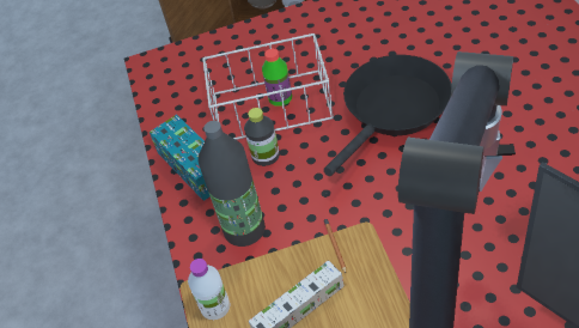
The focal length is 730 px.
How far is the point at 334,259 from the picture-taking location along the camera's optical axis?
1.420 metres

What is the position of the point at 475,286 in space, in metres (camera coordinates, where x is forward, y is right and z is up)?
(1.346, 0.340, -0.224)

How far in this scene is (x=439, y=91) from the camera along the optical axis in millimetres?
1656

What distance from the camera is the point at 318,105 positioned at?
5.566 feet

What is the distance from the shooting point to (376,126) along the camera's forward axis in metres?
1.626

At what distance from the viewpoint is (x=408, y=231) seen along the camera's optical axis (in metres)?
1.441

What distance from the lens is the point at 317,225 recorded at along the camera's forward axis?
147.9 centimetres

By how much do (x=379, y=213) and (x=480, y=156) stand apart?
785 millimetres

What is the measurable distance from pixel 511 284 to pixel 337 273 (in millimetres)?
314

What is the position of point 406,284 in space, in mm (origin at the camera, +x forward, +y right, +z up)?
(1368, 217, -224)

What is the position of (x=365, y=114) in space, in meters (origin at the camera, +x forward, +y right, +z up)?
(1.654, 0.173, 0.113)

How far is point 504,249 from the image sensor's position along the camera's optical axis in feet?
4.553

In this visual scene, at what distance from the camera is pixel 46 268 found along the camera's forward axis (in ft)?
7.703

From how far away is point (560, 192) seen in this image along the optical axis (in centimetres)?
100.4

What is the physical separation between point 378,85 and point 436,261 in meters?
0.977
